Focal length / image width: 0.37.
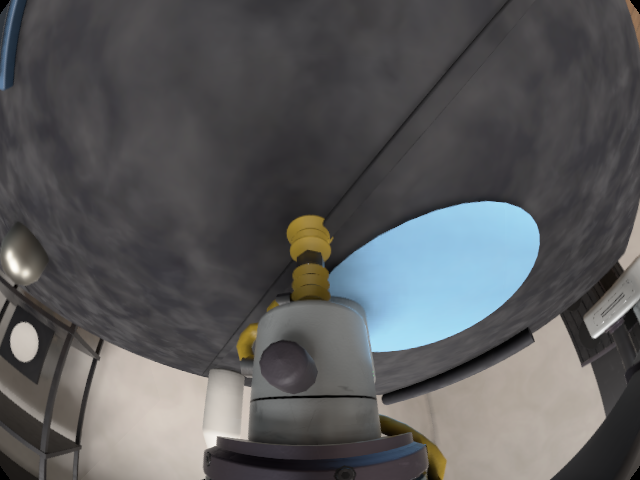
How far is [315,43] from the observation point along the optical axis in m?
0.063

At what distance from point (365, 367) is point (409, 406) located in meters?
2.448

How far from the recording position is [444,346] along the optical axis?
0.285m

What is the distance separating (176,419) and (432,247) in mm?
1502

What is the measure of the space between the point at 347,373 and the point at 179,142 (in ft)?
0.354

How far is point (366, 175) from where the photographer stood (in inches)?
3.89

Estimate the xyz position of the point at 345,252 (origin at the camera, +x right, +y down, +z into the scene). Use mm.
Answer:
(15, 7, 136)

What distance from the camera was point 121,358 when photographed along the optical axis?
0.890 m

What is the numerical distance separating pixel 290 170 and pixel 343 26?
0.209ft

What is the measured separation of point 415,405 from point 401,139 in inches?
100.51

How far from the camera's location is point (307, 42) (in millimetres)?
62

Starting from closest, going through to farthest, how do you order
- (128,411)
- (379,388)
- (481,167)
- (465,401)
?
1. (481,167)
2. (379,388)
3. (128,411)
4. (465,401)

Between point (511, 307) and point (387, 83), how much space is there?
30.5cm

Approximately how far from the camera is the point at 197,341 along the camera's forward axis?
9.21 inches

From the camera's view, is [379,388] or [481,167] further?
[379,388]

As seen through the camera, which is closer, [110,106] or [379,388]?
[110,106]

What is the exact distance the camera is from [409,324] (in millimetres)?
207

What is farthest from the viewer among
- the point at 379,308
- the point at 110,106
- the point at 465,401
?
the point at 465,401

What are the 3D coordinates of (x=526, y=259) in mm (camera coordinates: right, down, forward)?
(181, 17, 151)

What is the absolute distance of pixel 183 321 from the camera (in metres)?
0.198

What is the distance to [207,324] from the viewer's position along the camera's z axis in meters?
0.200

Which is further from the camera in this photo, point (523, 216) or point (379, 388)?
point (379, 388)

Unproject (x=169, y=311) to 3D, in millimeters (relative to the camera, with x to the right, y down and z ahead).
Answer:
(-142, 68, 185)
